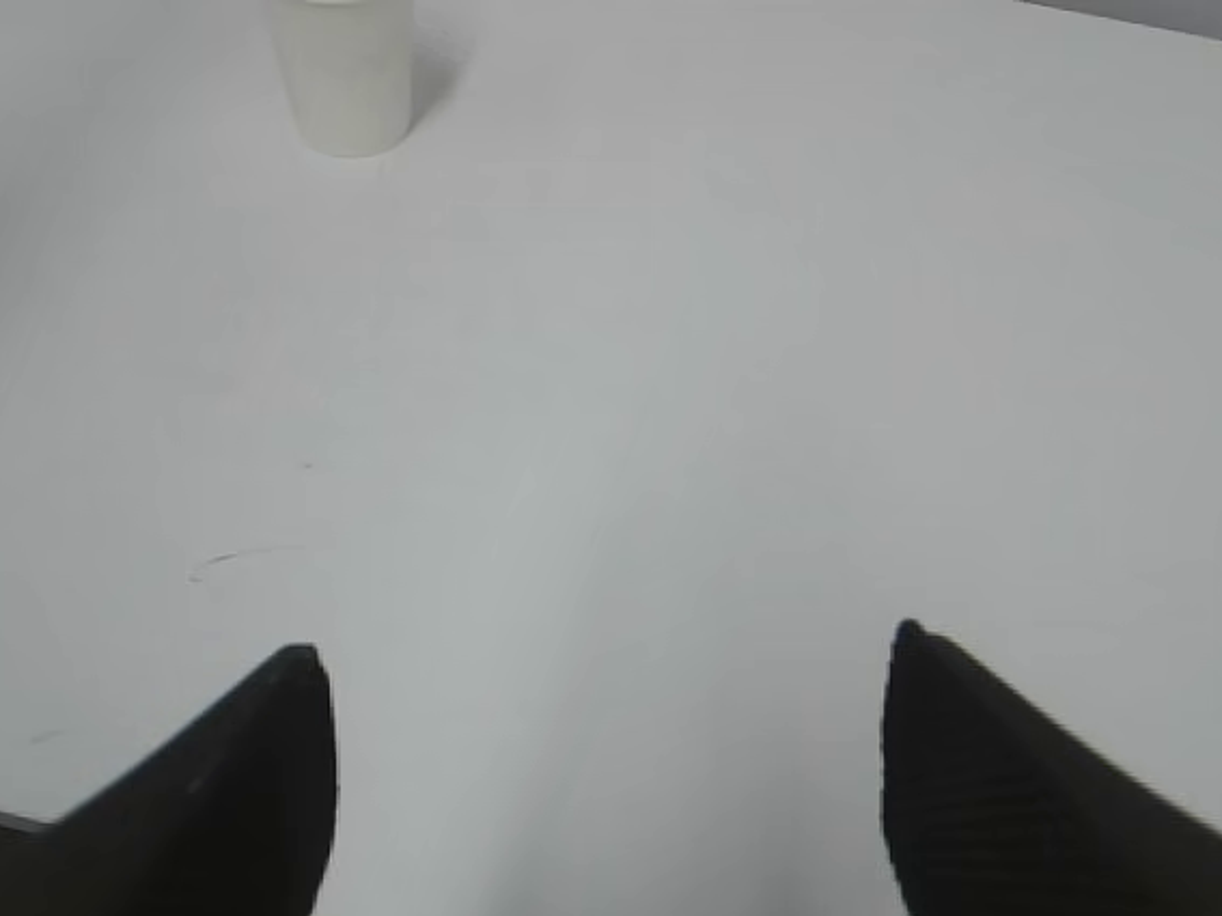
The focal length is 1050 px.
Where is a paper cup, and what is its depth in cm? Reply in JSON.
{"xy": [352, 76], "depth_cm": 46.0}
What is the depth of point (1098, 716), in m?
0.368
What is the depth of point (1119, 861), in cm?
7.5
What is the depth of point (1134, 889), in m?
0.071
